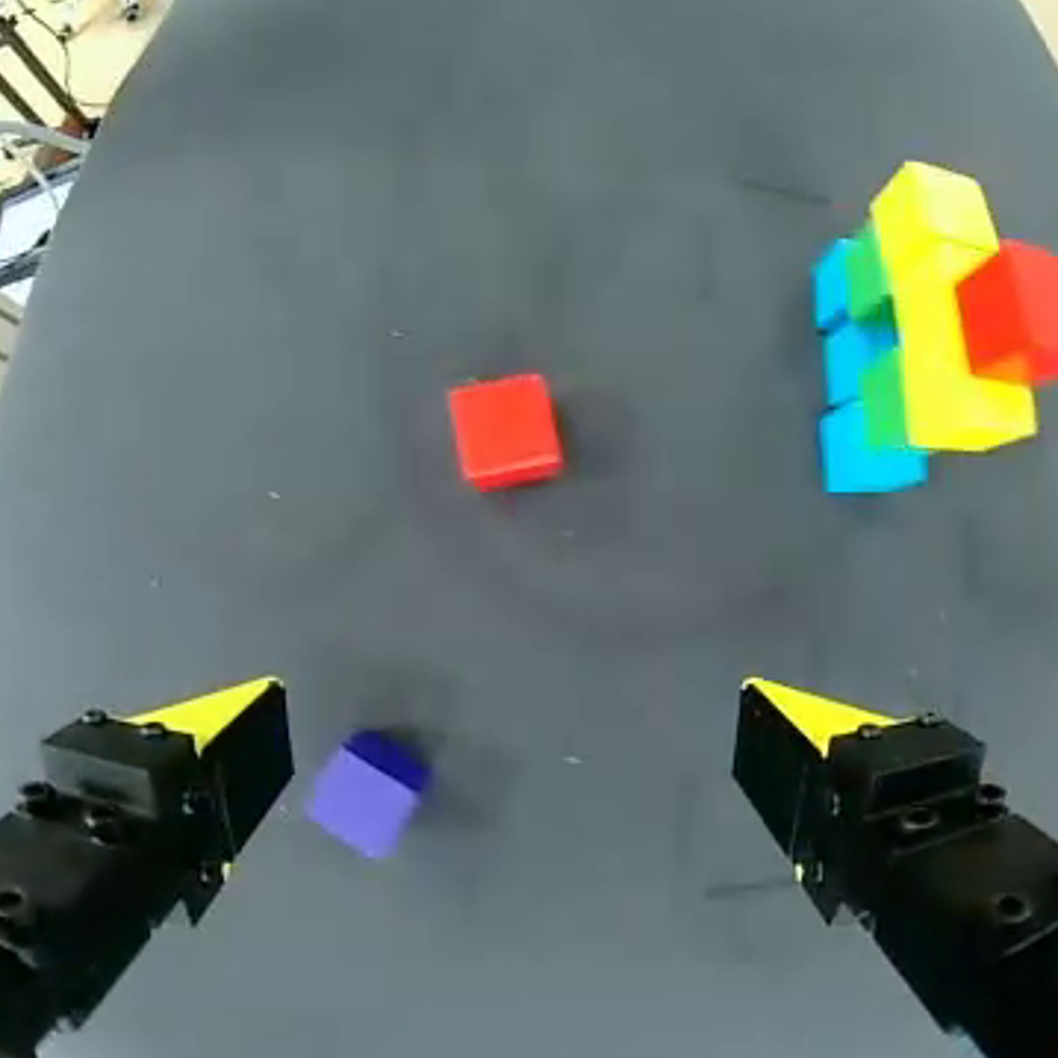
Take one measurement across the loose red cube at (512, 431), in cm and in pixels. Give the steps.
Real size ≈ 3.3 cm
Endpoints: (452, 441), (557, 424)
Size in the image = √((557 - 452)² + (441 - 424)²) = 106 px
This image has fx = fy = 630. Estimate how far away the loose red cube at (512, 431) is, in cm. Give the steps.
Distance from the camera = focal length · real size / size in the image = 630 · 3.3 / 106 = 19.6 cm
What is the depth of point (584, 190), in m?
0.244
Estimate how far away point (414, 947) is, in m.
0.189
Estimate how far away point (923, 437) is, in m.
0.165
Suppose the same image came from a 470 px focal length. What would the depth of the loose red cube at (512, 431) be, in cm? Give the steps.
Distance from the camera = focal length · real size / size in the image = 470 · 3.3 / 106 = 14.6 cm
